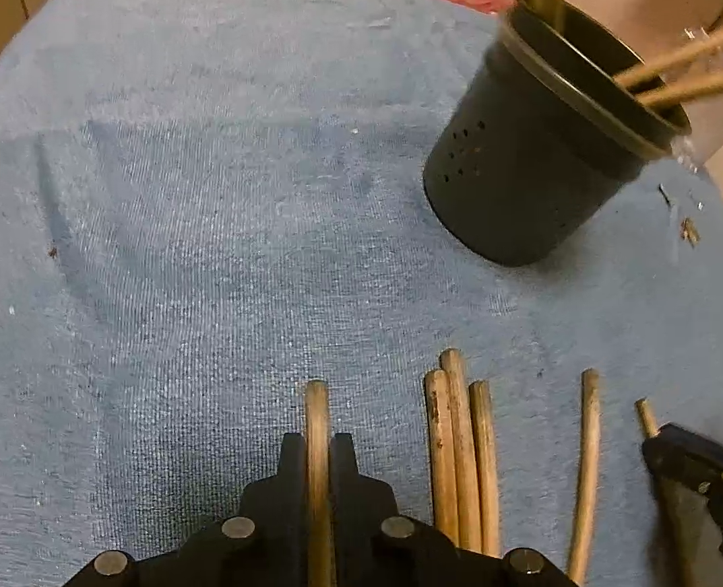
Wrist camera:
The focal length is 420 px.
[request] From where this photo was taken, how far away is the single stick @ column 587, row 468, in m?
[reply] 0.139 m or so.
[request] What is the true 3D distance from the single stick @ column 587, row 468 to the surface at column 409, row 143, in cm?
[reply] roughly 16.8 cm
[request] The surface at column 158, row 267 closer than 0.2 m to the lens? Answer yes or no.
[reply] Yes
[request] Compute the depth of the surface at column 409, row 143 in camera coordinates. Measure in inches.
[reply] It's roughly 7.7 in from the lens.
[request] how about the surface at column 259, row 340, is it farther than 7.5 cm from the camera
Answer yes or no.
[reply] Yes
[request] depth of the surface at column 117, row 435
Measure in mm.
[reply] The camera is 107 mm from the surface at column 117, row 435.
